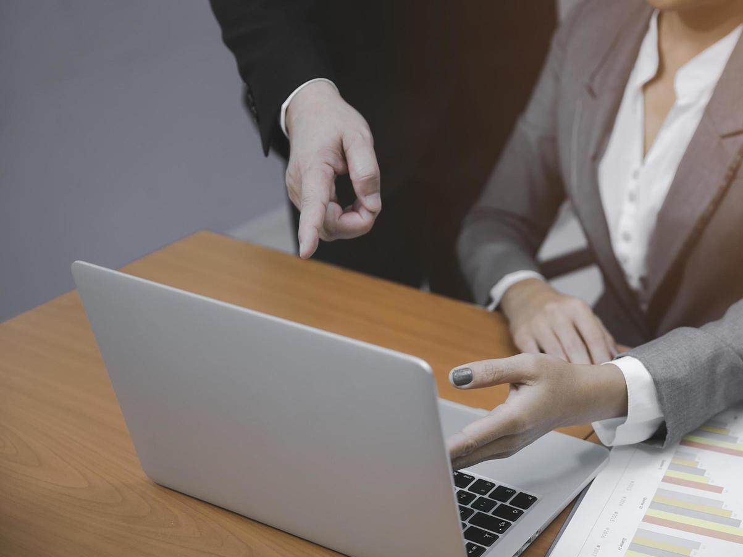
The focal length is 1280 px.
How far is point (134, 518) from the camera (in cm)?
116.7
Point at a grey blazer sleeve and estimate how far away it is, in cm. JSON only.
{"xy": [519, 189], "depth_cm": 172.5}
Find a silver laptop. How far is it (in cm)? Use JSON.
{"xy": [320, 435], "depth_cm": 102.0}
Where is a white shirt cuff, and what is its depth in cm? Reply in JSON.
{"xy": [637, 407], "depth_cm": 120.3}
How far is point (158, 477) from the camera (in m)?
1.201
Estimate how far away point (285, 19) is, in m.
1.570
